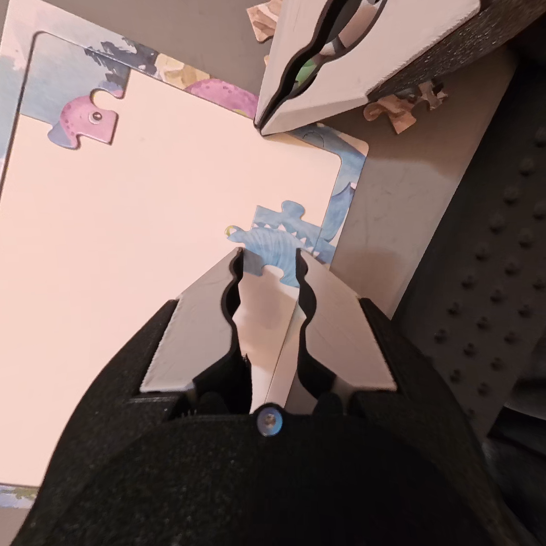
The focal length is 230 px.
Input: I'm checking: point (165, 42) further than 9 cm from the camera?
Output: yes
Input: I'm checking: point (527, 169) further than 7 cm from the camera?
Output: yes
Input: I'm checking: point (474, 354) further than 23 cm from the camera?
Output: no
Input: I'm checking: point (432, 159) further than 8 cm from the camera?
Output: yes
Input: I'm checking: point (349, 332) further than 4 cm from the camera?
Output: yes
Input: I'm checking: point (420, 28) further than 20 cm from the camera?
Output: no
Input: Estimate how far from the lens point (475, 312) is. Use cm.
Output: 16.4
